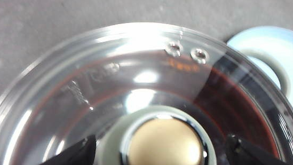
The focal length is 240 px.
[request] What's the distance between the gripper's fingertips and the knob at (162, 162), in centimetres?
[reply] Approx. 2.2 cm.
